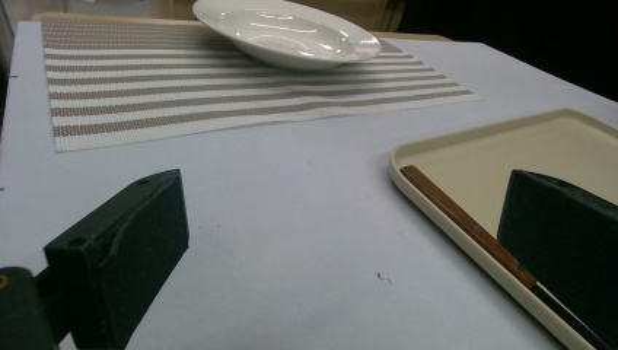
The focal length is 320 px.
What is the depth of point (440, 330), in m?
0.144
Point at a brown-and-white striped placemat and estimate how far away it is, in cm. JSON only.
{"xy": [150, 82], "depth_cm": 25.9}
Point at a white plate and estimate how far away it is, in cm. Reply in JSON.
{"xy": [292, 35], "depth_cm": 40.9}
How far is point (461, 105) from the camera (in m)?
0.373
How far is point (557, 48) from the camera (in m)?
0.944
